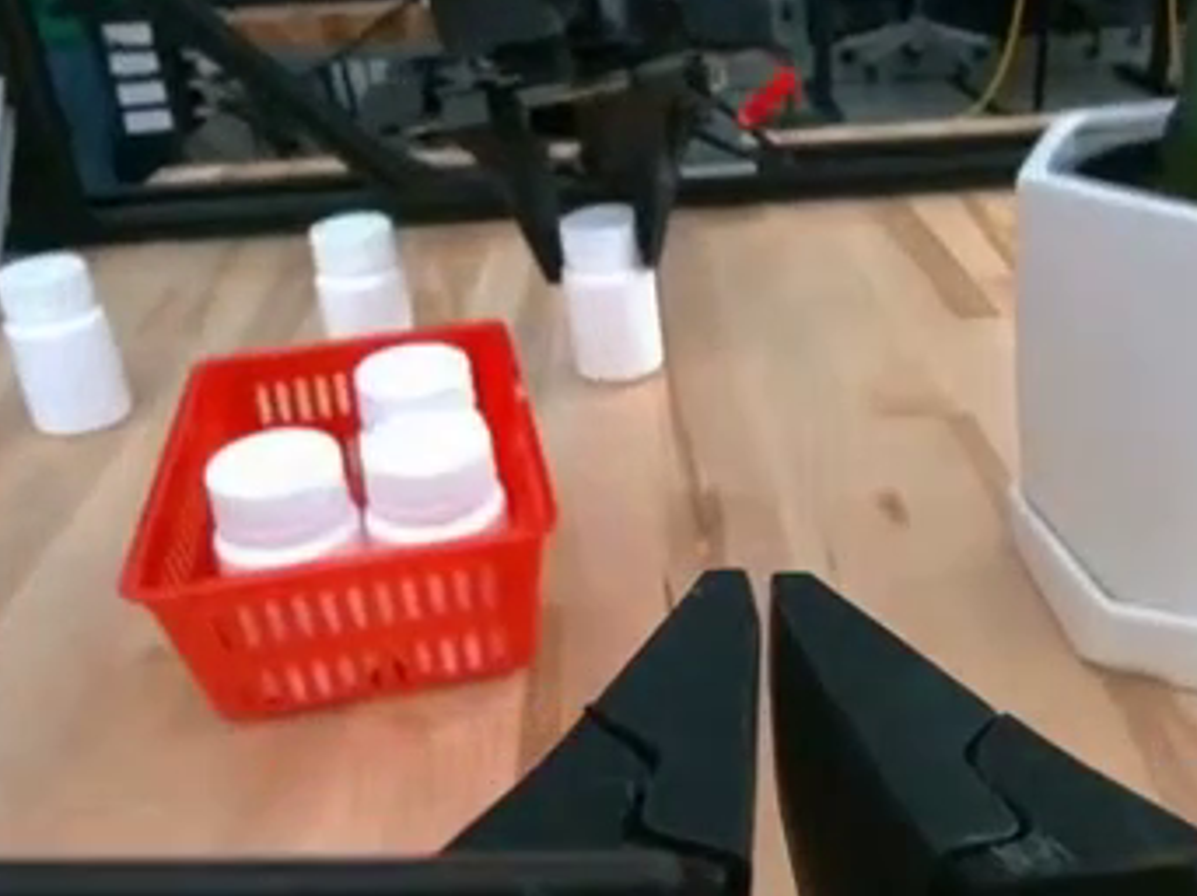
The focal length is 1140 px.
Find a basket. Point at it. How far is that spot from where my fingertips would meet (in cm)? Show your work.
Where the fingertips would meet: pixel (787, 631), depth ≈ 10.9 cm
Basket: pixel (383, 621), depth ≈ 31.6 cm
Ahead = object depth - fingertip depth = 31.6 - 10.9 = 20.7 cm
Right of the fingertips ≈ -9.2 cm
Down from the fingertips ≈ 3.3 cm
Total distance = sqrt(ahead^2 + right^2 + down^2) = sqrt(20.7^2 + (-9.2)^2 + 3.3^2) = 22.9 cm
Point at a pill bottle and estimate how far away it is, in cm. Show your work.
Pixel: (351, 239)
Edges: (315, 281), (401, 267)
Size in the image = sqrt((401 - 315)^2 + (281 - 267)^2) = 87 px
True size ≈ 3.8 cm
Distance from the camera = focal length * true size / size in the image = 1140 * 3.8 / 87 = 49.8 cm
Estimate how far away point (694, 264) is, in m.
0.635
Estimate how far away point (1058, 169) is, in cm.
31.3
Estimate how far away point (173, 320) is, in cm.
60.0
